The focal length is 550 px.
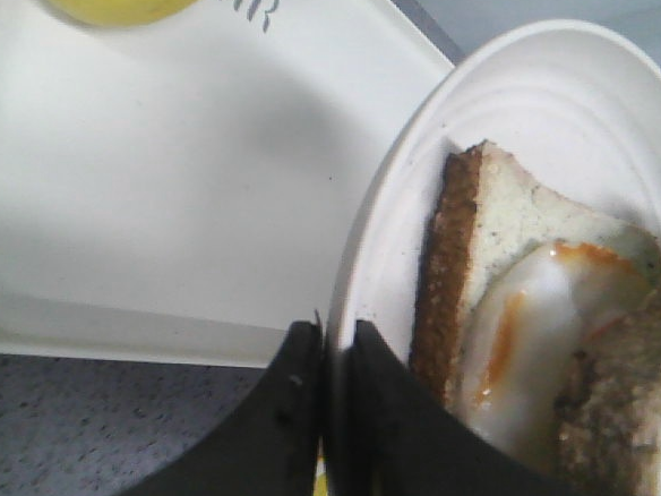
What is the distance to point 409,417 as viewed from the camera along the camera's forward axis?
0.08 metres

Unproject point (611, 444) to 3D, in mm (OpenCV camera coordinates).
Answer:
(71, 50, 144)

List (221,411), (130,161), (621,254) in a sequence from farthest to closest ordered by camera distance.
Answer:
(221,411), (130,161), (621,254)

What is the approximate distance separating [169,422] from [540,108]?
7.63 inches

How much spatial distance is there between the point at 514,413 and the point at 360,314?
50mm

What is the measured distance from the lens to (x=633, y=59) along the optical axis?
174mm

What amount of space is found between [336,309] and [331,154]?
25.7 cm

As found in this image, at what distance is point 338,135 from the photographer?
0.37 meters

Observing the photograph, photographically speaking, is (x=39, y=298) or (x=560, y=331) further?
(x=39, y=298)

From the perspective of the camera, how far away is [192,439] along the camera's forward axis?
0.824ft

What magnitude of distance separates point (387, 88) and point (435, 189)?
0.925ft

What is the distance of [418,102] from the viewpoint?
1.517 ft

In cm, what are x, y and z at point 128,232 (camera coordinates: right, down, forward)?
(-8.6, -0.7, 23.8)

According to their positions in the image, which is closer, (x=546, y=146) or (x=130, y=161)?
(x=546, y=146)

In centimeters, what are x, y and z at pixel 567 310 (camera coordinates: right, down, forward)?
(7.0, 1.8, 16.5)

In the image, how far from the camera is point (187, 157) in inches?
10.52

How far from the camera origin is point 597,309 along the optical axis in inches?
6.61

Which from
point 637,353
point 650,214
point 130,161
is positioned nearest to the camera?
point 637,353

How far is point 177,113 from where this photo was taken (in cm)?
26.6

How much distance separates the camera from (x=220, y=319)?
27.2 cm

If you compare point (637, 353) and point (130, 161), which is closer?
point (637, 353)

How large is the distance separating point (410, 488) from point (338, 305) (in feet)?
0.17

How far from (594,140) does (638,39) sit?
0.42m
